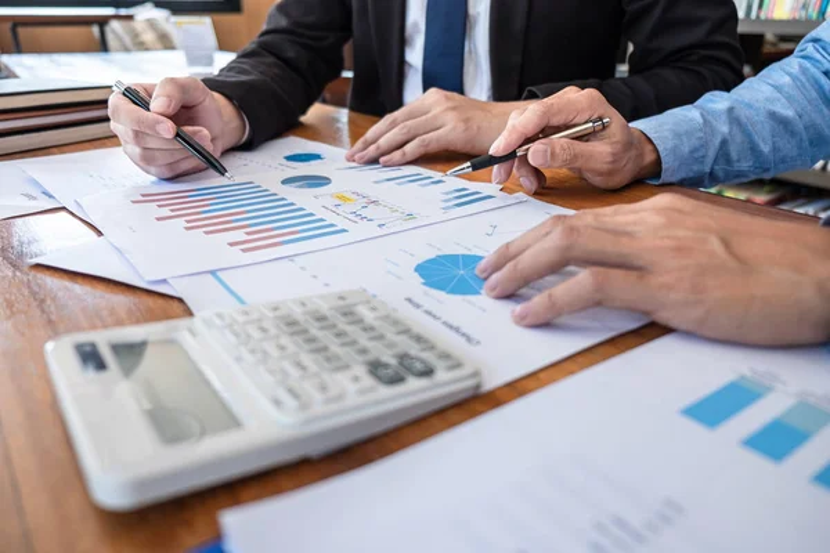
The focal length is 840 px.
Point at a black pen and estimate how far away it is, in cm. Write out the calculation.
Location: (526, 148)
Endpoints: (448, 174), (610, 120)
Span in pixels = √((610 - 448)² + (174 - 120)²) = 171 px
Actual span ≈ 11.3 cm
Distance = focal length · actual span / span in pixels = 840 · 11.3 / 171 = 55.5 cm
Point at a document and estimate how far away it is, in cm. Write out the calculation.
Location: (428, 291)
Endpoints: (174, 278), (643, 320)
Span in pixels = √((643 - 174)² + (320 - 278)²) = 471 px
Actual span ≈ 23.3 cm
Distance = focal length · actual span / span in pixels = 840 · 23.3 / 471 = 41.6 cm
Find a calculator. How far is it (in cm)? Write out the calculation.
Location: (245, 390)
Endpoints: (67, 423), (469, 361)
Span in pixels = √((469 - 67)² + (423 - 361)²) = 407 px
Actual span ≈ 15.8 cm
Distance = focal length · actual span / span in pixels = 840 · 15.8 / 407 = 32.6 cm
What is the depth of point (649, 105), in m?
0.66
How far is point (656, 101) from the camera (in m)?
0.66
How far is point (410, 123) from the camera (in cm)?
62.2
